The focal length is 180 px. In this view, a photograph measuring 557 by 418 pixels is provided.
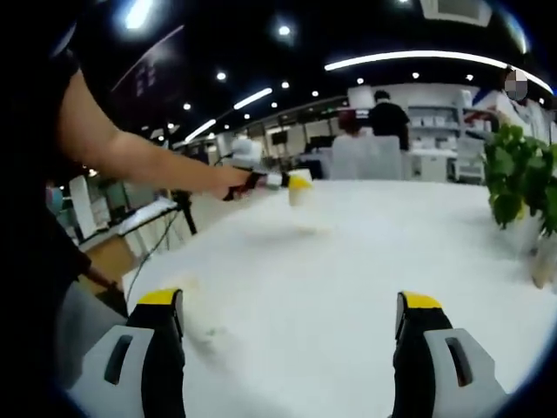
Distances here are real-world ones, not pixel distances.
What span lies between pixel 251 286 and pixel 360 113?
308.6cm

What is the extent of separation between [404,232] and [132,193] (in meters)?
6.85

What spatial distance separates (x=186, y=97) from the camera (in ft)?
10.66

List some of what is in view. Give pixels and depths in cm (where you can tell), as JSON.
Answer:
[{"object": "white table", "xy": [365, 261], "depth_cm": 35.9}, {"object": "wooden desk", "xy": [109, 248]}, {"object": "plant", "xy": [514, 183]}]

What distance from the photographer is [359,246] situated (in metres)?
0.42

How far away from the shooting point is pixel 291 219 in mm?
668

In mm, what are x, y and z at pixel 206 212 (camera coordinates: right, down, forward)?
(-1779, 21, 3808)

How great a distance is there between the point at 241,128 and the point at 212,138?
1.05 m

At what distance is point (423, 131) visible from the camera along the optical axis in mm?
3380

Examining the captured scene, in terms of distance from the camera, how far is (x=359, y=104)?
426.4 cm

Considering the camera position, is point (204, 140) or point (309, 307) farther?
point (204, 140)

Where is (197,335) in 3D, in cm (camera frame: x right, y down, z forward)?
(-15.5, 21.3, 23.7)

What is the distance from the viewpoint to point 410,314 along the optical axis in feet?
0.22

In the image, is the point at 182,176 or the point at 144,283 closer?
the point at 182,176

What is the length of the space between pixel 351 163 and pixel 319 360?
1.09 meters

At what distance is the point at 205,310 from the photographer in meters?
0.30

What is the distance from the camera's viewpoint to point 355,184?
0.97 metres

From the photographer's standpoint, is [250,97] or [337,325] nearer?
[337,325]
